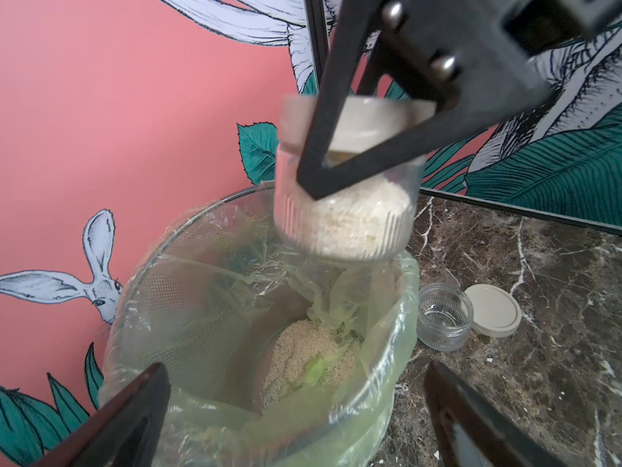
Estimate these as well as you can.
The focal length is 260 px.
Comparing the squat jar at (343,210) and the point at (87,355), the smaller distance from the camera belongs to the squat jar at (343,210).
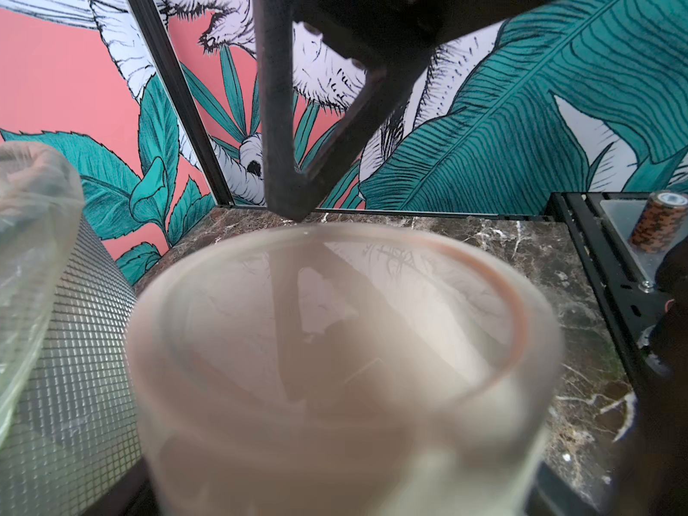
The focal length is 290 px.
Comparing the point at (31,84) and the point at (157,119), the smaller distance from the camera belongs to the point at (31,84).
